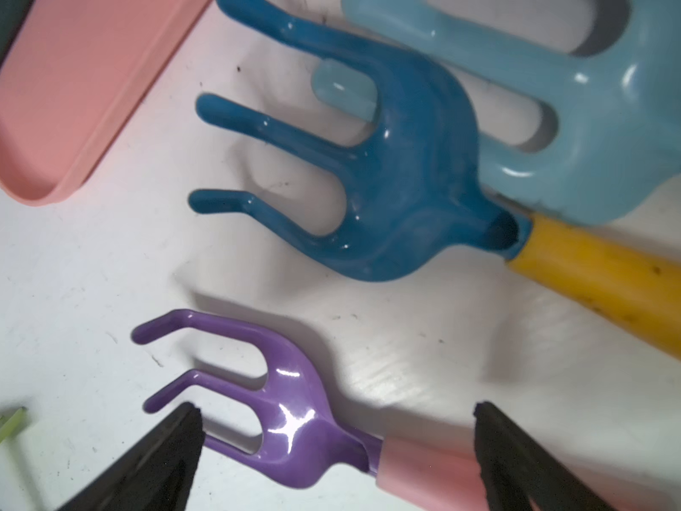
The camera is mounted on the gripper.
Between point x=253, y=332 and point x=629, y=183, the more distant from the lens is point x=253, y=332.
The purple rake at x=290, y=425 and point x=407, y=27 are 15.0 centimetres apart.
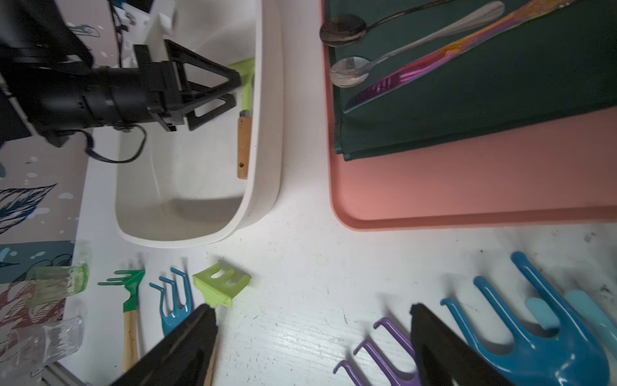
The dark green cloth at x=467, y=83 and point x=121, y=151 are 46.1 centimetres apart.
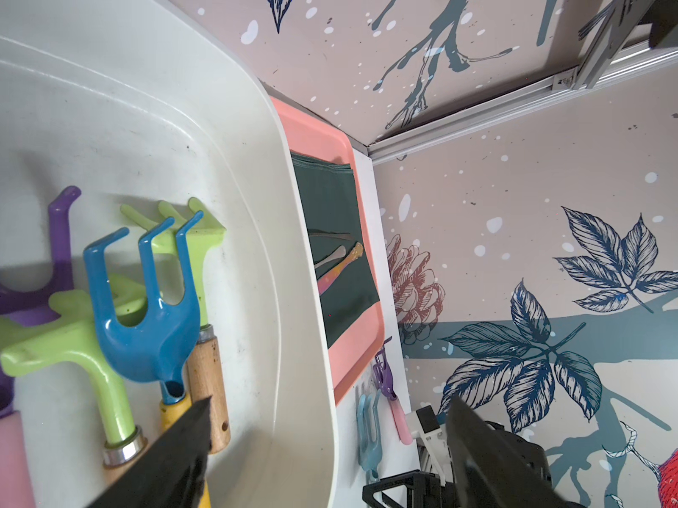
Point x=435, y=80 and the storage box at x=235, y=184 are 47.7 centimetres apart.
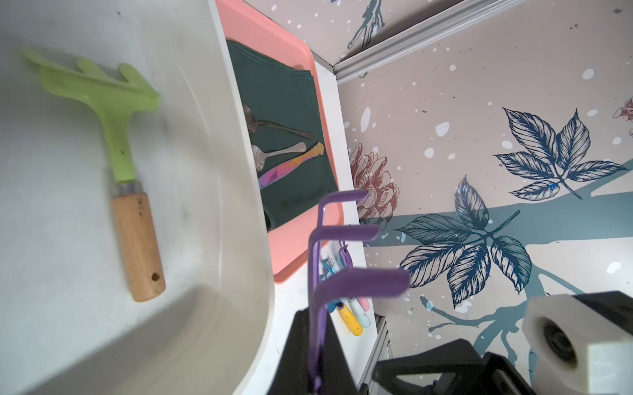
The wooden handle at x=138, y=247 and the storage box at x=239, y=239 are 7.7 centimetres apart.
